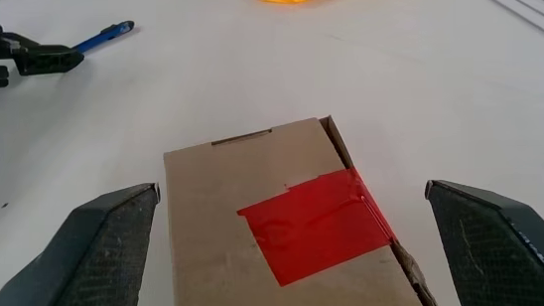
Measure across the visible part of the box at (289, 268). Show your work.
Real size ~ 9.1 cm
Edge pixels: (174, 276), (412, 260)
Size in pixels = sqrt((412 - 174)**2 + (276 - 260)**2) = 239 px
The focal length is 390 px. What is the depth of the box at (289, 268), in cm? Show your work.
Distance from the camera = focal length * real size / size in pixels = 390 * 9.1 / 239 = 14.8 cm
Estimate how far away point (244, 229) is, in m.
0.168
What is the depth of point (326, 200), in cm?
17.5
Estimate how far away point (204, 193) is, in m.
0.187
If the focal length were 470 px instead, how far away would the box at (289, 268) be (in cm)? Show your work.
Distance from the camera = focal length * real size / size in pixels = 470 * 9.1 / 239 = 17.9 cm
